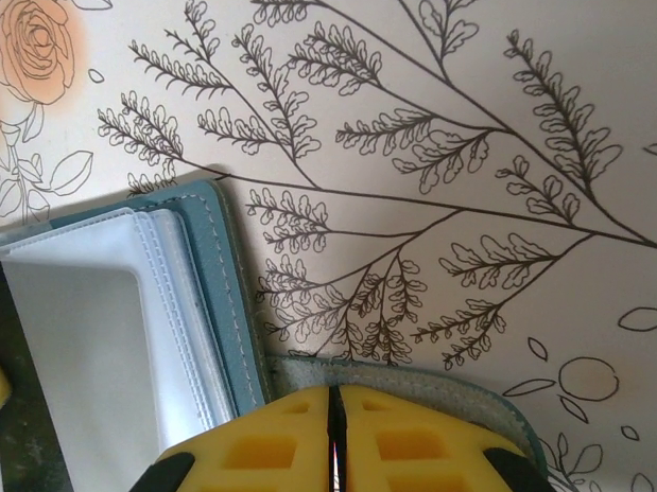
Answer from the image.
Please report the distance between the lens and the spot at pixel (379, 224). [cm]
roughly 7.8 cm
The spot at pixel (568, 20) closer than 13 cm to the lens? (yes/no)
yes
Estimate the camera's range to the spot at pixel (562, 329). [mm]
roughly 70 mm
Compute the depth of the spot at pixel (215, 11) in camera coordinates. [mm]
roughly 78 mm
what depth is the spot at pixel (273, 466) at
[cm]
roughly 7.1 cm
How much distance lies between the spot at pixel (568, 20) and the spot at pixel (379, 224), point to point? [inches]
roughly 1.7 in
